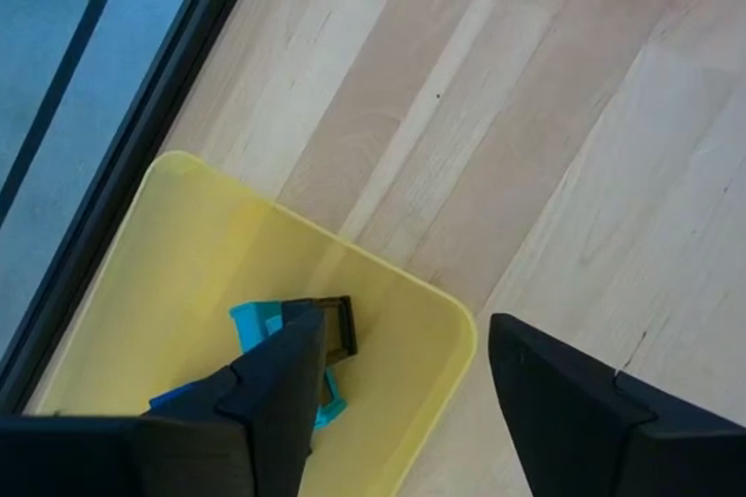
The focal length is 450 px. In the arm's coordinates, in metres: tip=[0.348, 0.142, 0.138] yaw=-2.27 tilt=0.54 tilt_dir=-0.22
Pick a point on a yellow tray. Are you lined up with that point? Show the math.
Yellow tray: pixel (214, 249)
Spot straight below the gripper: (453, 318)
Error right in the image ≈ -0.153 m
Error up in the image ≈ 0.044 m
Image right, in the arm's axes = (cos(yaw), sin(yaw)) = (cos(-2.27), sin(-2.27)) = (-0.644, -0.765)
Image up, in the arm's axes = (-sin(yaw), cos(yaw)) = (0.765, -0.644)
Move = error right × image right + error up × image up = -0.153 × (-0.644, -0.765) + 0.044 × (0.765, -0.644) = (0.132, 0.089) m
Target = tip + move = (0.348, 0.142) + (0.132, 0.089) = (0.480, 0.231) m
Length of the move = √(0.132² + 0.089²) = 0.159 m
Lined up (within 0.02 m)? 0.159 ≥ 0.02, so no
